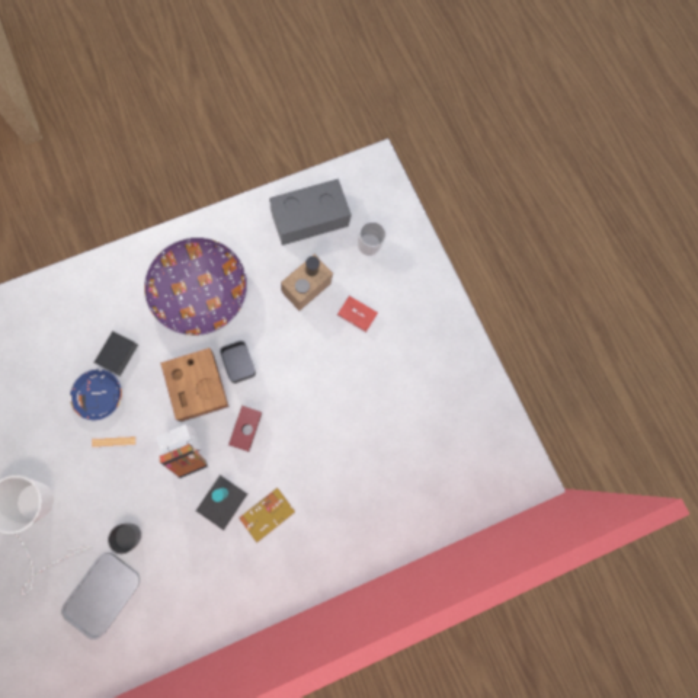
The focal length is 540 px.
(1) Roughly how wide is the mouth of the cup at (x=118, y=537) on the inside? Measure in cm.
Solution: ~4.6cm.
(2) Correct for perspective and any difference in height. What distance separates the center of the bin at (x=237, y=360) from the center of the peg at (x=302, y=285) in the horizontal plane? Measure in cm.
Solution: ~17.2cm.
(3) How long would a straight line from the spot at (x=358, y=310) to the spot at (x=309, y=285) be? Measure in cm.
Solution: ~11.1cm.
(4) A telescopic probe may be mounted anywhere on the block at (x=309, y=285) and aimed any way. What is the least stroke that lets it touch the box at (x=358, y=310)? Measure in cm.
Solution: ~4.1cm.
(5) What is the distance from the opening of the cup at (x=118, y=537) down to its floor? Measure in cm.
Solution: ~3.2cm.
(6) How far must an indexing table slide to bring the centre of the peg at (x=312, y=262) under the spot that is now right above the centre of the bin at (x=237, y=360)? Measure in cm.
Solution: ~20.8cm.
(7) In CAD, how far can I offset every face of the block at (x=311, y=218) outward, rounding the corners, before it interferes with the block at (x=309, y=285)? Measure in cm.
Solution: ~5.5cm.
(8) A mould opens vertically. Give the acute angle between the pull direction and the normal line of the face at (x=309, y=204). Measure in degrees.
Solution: ~0 degrees.
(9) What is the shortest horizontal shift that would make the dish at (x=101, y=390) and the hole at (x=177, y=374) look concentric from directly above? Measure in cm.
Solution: ~15.4cm.
